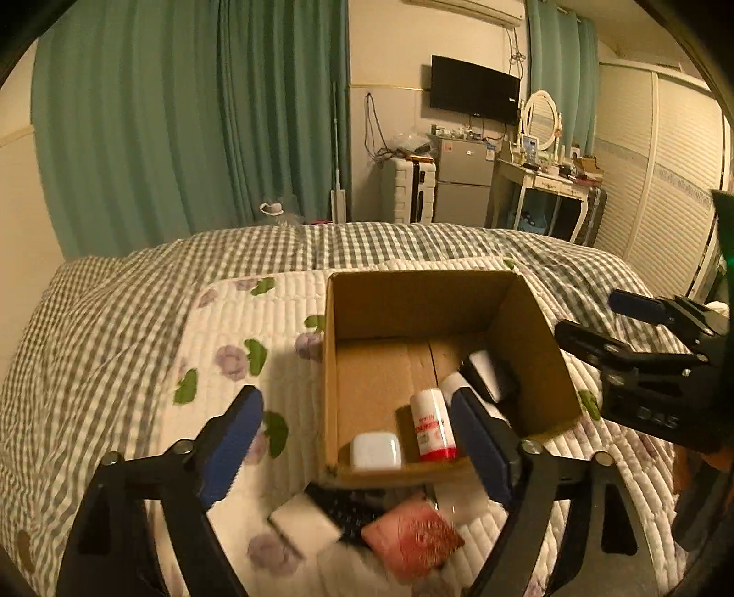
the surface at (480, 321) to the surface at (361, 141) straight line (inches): 75
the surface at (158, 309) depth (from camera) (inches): 13
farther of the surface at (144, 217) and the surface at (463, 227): surface at (144, 217)
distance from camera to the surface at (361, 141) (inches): 70
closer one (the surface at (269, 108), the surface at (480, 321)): surface at (480, 321)
